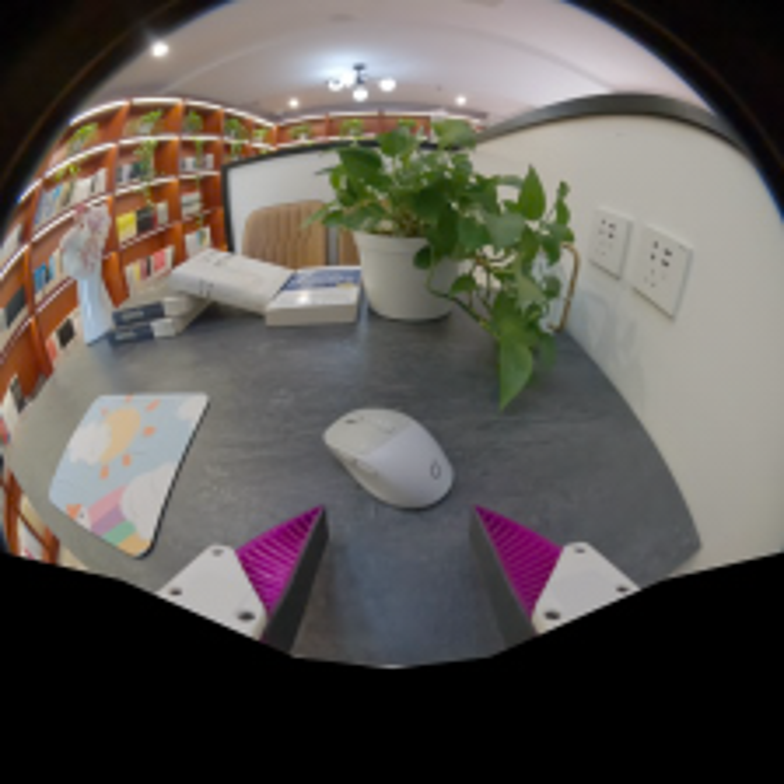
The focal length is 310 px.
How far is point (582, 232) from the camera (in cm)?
37.0
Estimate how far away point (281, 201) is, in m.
1.191
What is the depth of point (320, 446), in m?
0.258
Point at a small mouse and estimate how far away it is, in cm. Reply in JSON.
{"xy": [386, 449], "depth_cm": 20.6}
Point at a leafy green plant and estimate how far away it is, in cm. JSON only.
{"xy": [509, 239], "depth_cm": 23.0}
